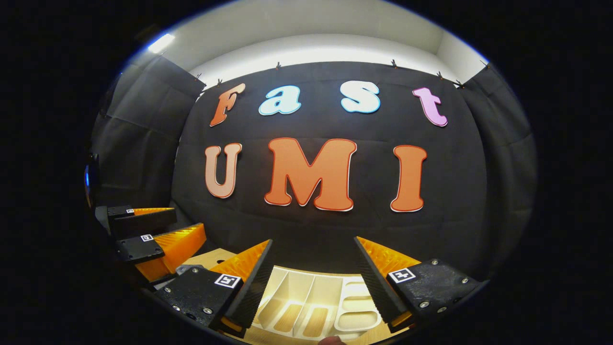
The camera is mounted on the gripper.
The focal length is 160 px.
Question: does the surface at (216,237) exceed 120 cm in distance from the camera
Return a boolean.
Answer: false

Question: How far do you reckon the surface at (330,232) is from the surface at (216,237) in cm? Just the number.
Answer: 64.6

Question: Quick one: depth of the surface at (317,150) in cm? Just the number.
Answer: 57.6

